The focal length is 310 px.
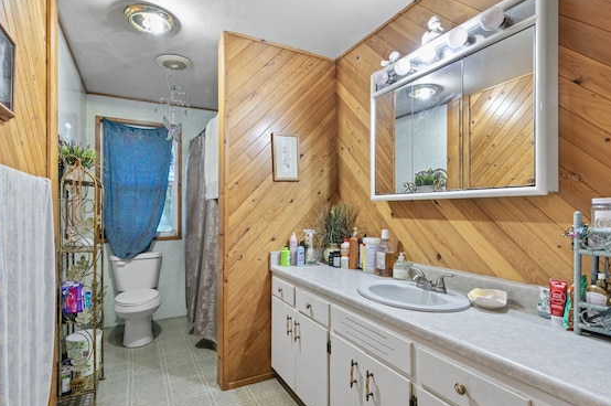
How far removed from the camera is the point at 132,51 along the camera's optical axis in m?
2.48

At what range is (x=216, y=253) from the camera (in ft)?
8.71

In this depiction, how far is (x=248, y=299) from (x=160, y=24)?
76.9 inches

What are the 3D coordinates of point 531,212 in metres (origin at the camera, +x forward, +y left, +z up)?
(1.34, -0.98, -0.04)

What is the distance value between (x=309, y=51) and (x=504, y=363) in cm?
240

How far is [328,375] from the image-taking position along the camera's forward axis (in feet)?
5.30

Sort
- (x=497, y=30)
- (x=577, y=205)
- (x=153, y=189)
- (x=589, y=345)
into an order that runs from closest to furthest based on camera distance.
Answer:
(x=589, y=345), (x=577, y=205), (x=497, y=30), (x=153, y=189)

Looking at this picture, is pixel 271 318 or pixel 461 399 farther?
pixel 271 318

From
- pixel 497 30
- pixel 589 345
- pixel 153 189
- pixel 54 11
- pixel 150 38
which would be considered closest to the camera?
pixel 589 345

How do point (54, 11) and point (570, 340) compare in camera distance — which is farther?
point (54, 11)

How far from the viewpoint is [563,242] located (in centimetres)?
123

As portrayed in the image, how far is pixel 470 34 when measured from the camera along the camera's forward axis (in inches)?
60.7

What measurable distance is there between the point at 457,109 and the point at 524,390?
128cm

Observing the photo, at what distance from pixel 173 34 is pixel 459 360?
100 inches

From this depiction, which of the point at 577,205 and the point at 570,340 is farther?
the point at 577,205

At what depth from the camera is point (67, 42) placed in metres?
2.34

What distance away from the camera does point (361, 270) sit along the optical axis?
207cm

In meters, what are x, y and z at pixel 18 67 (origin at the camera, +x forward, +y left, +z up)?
(1.35, 1.22, 0.57)

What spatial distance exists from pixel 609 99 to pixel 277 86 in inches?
74.4

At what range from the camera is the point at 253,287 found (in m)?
2.27

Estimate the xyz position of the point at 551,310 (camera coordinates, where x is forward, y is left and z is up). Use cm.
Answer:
(113, -92, -40)

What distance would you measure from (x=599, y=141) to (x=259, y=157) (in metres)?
1.85

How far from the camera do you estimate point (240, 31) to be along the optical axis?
7.31ft
